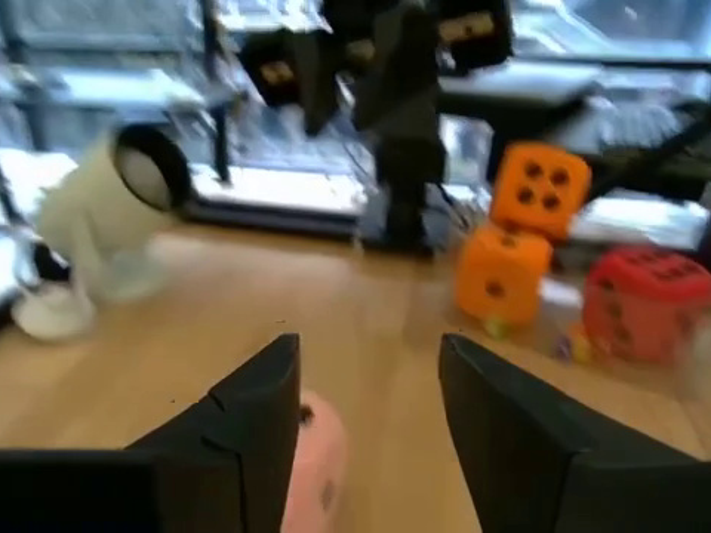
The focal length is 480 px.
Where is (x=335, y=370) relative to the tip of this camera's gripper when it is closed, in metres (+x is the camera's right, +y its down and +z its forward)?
(-0.021, 0.076, 0.331)

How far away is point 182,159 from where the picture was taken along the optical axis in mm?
532

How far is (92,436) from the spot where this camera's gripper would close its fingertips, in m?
0.337

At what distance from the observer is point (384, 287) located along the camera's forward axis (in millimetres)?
580

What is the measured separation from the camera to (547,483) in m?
0.066

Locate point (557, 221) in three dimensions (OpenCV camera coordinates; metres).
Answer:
(0.204, -0.046, 0.500)

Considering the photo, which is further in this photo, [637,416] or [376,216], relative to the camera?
[376,216]

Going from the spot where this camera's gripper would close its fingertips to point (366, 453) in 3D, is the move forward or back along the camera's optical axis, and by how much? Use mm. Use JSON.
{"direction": "forward", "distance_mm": 246}

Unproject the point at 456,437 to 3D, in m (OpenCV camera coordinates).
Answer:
(0.020, 0.034, 0.098)

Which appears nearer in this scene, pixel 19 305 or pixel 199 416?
pixel 199 416

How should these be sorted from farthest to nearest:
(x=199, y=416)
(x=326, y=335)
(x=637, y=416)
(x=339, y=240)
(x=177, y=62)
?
(x=177, y=62), (x=339, y=240), (x=326, y=335), (x=637, y=416), (x=199, y=416)

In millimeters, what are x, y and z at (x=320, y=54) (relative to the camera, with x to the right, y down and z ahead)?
(-25, -151, 340)

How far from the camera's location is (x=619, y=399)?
43.2 centimetres

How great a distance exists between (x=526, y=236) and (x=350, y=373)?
0.762 feet

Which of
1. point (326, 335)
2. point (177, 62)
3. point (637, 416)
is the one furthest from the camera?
point (177, 62)

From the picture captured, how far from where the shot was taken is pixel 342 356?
45.9cm

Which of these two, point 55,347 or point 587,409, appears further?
point 55,347

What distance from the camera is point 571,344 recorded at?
18.84 inches

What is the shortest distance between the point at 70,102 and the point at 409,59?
9.374 ft

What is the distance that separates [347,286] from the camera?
0.580m

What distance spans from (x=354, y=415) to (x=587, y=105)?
44.51 inches

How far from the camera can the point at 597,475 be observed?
0.056m

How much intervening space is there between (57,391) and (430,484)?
1.048ft

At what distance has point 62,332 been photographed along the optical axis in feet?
1.495

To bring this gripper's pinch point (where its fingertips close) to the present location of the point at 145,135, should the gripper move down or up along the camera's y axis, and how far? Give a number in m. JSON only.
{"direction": "up", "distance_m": 0.161}

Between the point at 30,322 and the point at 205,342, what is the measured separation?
0.591 ft

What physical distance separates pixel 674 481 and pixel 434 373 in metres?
0.410
